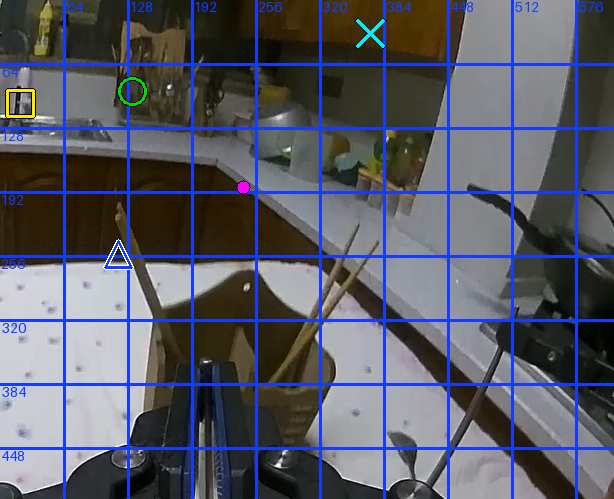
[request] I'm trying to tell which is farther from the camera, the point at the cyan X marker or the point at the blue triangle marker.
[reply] point at the blue triangle marker
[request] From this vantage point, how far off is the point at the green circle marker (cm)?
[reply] 147
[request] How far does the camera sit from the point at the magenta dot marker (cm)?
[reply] 124
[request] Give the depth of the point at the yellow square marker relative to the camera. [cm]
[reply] 126
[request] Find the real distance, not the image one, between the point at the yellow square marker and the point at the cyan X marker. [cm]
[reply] 125
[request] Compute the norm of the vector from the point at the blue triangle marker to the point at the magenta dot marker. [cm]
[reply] 50
